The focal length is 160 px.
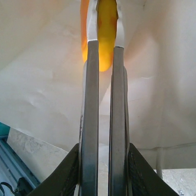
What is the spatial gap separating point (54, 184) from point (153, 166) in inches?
7.73

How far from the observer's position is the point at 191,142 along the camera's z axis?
19.7 cm

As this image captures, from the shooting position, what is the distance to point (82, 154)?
7.7 cm

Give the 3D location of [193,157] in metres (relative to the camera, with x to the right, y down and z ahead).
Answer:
(0.119, 0.074, 0.195)

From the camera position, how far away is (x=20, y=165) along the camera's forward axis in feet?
1.54

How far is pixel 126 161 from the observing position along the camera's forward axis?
7.7 centimetres

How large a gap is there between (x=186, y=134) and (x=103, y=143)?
0.13 m

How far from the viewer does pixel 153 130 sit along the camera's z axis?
0.728ft

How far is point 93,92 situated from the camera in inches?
3.55

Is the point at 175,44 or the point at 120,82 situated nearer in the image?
the point at 120,82

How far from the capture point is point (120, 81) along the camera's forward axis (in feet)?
0.31

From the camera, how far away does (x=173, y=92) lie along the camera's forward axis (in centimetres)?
20.9

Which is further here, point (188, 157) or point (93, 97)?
point (188, 157)

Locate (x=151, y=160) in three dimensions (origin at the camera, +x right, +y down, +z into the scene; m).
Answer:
(0.075, 0.088, 0.222)

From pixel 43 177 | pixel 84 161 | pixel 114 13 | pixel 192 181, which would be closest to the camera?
pixel 84 161

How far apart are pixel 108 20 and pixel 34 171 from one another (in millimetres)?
425

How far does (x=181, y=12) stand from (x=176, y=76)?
0.09 metres
